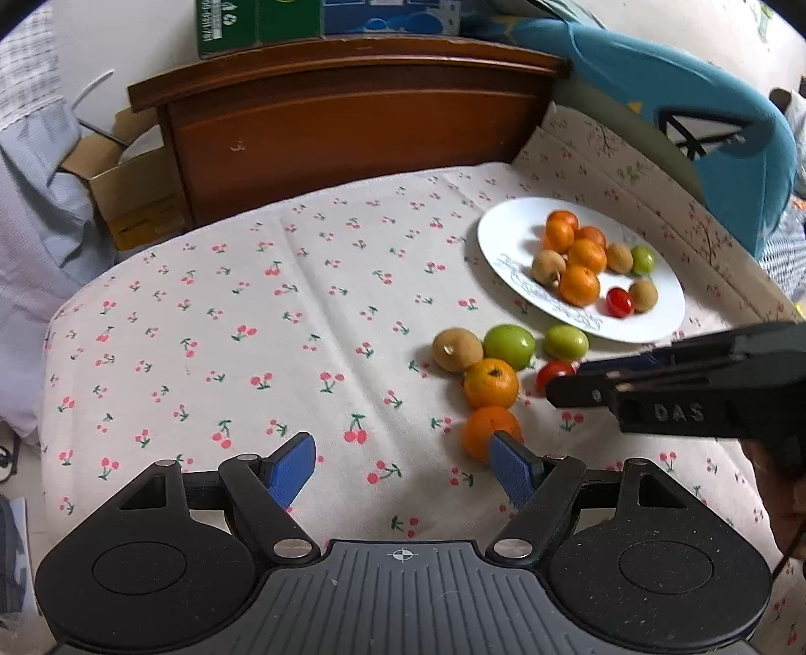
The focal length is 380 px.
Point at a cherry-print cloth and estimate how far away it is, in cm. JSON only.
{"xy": [275, 321], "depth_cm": 25.1}
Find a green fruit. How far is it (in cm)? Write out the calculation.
Pixel: (510, 344)
Endpoints: (486, 334), (532, 354)
Size in pixels = sqrt((532 - 486)^2 + (354 - 334)^2) = 50 px
Physical size ≈ 3.1 cm
Depth = focal length * physical size / size in pixels = 380 * 3.1 / 50 = 23.6 cm
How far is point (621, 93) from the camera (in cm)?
29.9
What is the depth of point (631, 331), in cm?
24.8
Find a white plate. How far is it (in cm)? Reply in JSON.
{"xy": [510, 231], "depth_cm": 32.9}
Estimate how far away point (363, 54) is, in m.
0.273
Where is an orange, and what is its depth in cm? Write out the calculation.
Pixel: (485, 421)
Endpoints: (463, 447), (515, 416)
Size in pixels = sqrt((515 - 463)^2 + (447 - 416)^2) = 61 px
Physical size ≈ 3.1 cm
Depth = focal length * physical size / size in pixels = 380 * 3.1 / 61 = 19.3 cm
